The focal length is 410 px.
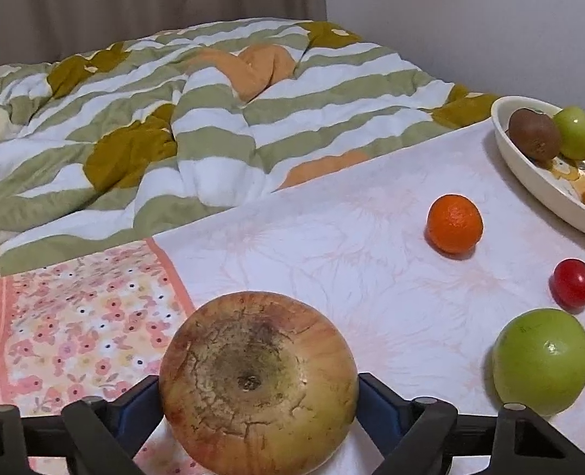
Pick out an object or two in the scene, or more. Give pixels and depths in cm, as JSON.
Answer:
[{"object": "white oval dish", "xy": [523, 163], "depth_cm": 27.3}, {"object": "big green apple", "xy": [542, 368], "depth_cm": 14.5}, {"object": "yellow-red apple", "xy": [258, 387], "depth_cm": 11.5}, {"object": "rumpled striped quilt", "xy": [97, 130], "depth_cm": 65.2}]

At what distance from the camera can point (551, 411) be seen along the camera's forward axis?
148 millimetres

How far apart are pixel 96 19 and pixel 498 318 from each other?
1289 millimetres

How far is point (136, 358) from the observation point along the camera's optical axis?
18.1 cm

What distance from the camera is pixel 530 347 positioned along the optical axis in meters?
0.151

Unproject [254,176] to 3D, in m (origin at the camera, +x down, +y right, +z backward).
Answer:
(-0.085, -0.052, -0.557)

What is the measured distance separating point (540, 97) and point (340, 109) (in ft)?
1.660

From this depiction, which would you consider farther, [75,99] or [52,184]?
[75,99]

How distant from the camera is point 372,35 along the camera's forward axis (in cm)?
115.6

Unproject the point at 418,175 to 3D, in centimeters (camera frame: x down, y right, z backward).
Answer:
(-4.9, 9.6, -30.0)

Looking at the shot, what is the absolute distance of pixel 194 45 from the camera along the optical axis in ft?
2.948

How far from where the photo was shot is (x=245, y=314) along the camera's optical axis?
129mm

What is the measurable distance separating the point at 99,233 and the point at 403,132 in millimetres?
460

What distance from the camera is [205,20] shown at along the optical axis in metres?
1.222

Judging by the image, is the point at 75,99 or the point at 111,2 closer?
the point at 75,99

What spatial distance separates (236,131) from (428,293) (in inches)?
18.02

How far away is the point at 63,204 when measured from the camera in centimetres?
51.2

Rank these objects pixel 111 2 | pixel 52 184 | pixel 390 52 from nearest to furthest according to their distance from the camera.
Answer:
pixel 52 184 → pixel 390 52 → pixel 111 2
